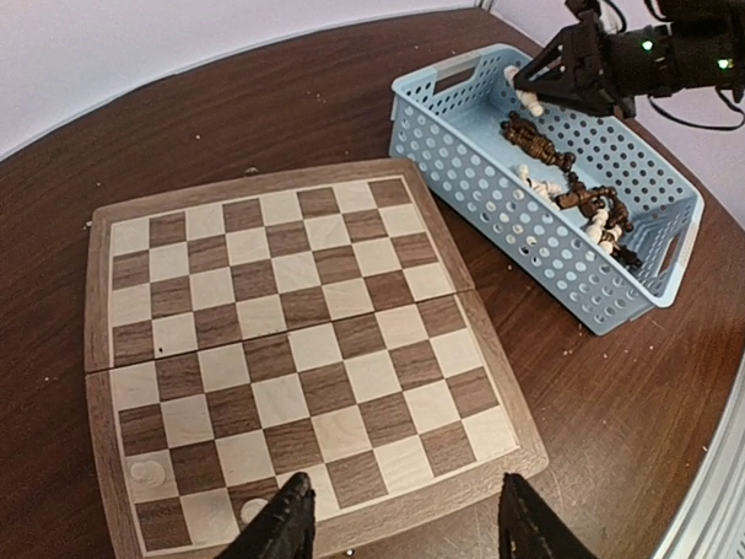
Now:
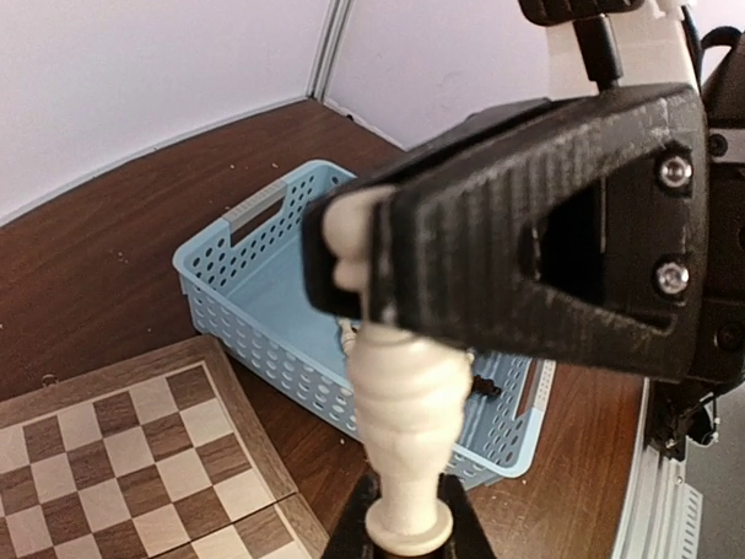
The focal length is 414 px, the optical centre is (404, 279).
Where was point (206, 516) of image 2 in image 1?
[393, 292]
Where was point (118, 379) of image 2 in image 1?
[322, 177]
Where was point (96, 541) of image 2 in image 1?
[281, 300]
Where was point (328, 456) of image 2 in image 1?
[497, 276]
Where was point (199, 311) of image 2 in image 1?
[402, 135]
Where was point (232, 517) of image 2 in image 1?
[416, 298]
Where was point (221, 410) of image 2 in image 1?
[415, 214]
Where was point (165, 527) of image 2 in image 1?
[352, 296]
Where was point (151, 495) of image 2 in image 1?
[343, 269]
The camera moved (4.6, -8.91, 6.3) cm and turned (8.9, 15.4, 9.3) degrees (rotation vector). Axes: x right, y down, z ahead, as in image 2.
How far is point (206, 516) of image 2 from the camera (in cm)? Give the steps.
In image 1: (393, 292)
Lens distortion: too large to triangulate
Depth ≈ 21.4 cm
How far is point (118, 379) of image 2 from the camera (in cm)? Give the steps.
In image 1: (322, 177)
Lens distortion: too large to triangulate
Depth ≈ 25.0 cm
